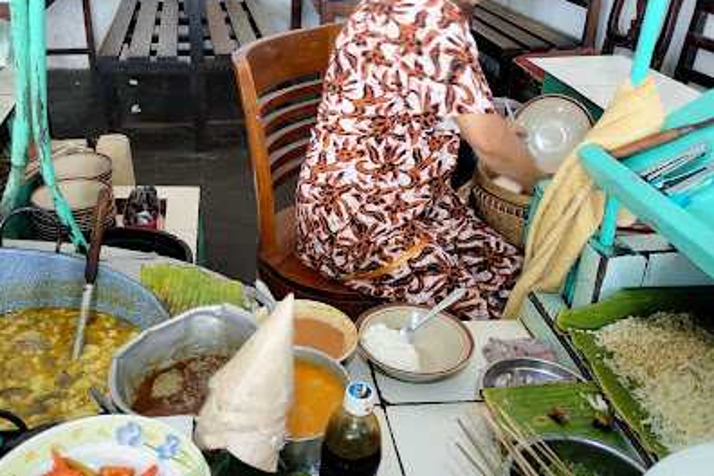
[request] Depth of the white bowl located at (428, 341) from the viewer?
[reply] 1.54 metres
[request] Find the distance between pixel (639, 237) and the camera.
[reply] 1.55 metres
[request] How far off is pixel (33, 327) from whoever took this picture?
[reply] 1.61 metres
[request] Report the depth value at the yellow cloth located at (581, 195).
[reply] 1.52 metres
